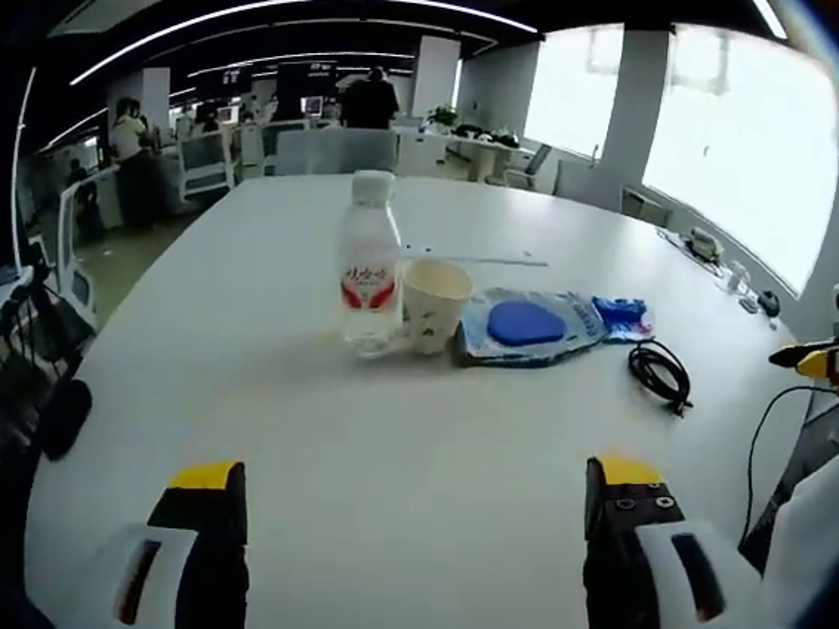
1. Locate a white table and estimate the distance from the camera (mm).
378,449, 237 mm
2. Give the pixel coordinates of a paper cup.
435,302
